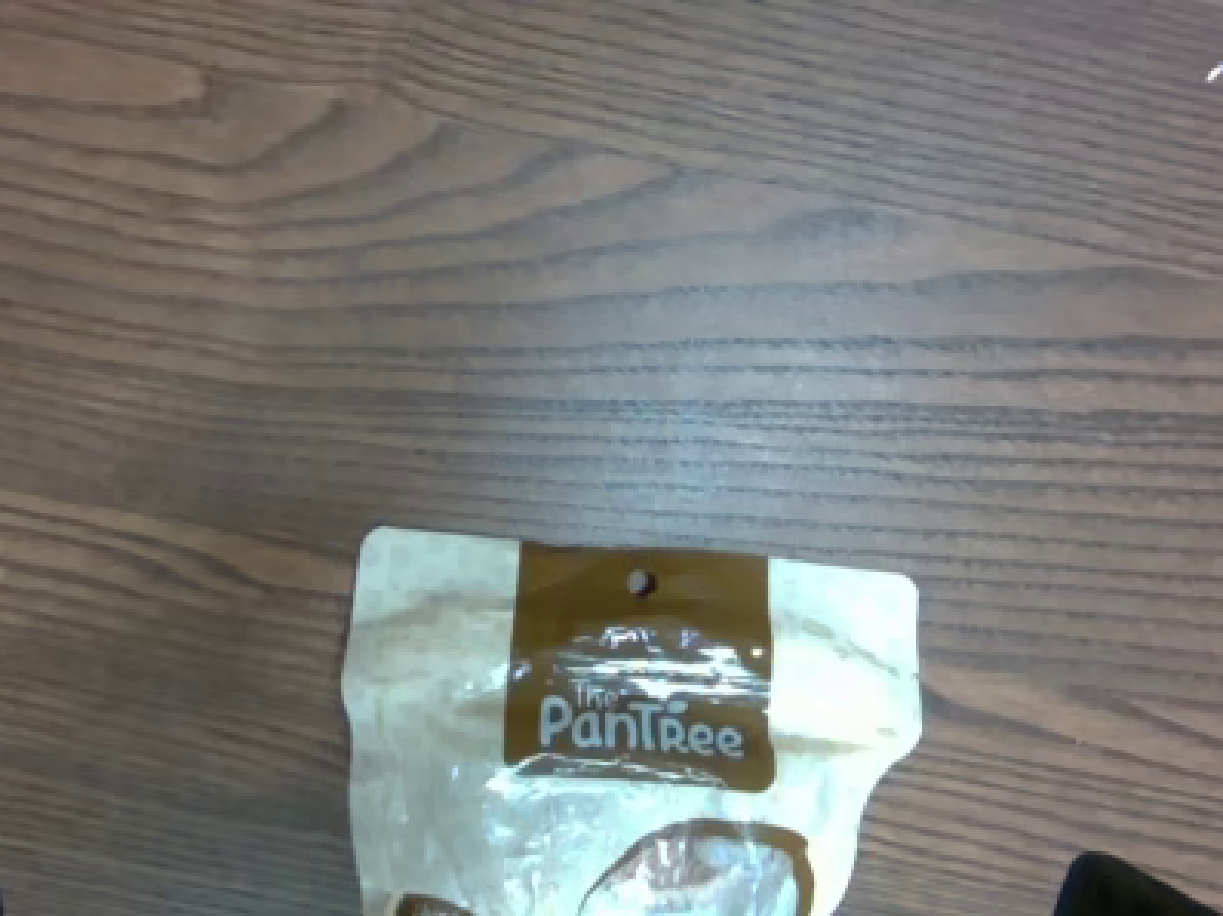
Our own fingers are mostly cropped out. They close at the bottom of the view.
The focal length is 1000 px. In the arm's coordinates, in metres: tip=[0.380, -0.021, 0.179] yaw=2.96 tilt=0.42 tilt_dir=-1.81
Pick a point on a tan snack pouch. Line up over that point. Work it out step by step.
Tan snack pouch: pixel (640, 708)
Spot straight below the gripper: (490, 665)
Gap right in the image ≈ 0.040 m
Gap up in the image ≈ -0.011 m
Image right, in the arm's axes = (cos(yaw), sin(yaw)) = (cos(2.96), sin(2.96)) = (-0.984, 0.181)
Image up, in the arm's axes = (-sin(yaw), cos(yaw)) = (-0.181, -0.984)
Move = gap right × image right + gap up × image up = 0.040 × (-0.984, 0.181) + (-0.011) × (-0.181, -0.984) = (-0.037, 0.018) m
New position = tip + move = (0.380, -0.021) + (-0.037, 0.018) = (0.343, -0.003) m
Length of the move = √((-0.037)² + 0.018²) = 0.041 m
Lined up before the move (within 0.02 m)? 0.041 ≥ 0.02, so no
